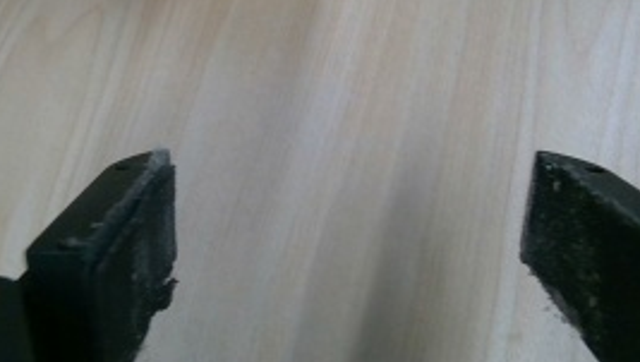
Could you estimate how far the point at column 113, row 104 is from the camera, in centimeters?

17.5 cm

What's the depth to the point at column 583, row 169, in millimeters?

91 mm

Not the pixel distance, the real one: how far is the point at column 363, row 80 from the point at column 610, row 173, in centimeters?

9.4 cm

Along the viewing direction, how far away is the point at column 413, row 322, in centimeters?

15.2 cm

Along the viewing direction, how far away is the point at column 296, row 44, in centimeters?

17.5 cm

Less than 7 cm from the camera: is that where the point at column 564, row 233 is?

no

